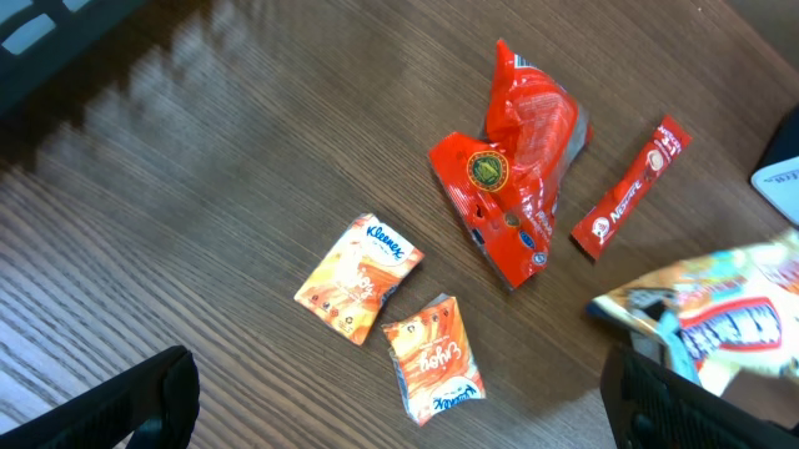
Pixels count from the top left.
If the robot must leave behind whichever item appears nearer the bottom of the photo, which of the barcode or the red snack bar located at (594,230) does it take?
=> the barcode
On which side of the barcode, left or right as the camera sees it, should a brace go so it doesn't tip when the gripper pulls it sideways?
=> left
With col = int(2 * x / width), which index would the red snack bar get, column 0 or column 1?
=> column 1
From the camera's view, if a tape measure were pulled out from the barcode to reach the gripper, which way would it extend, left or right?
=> left
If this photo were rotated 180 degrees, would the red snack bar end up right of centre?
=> no
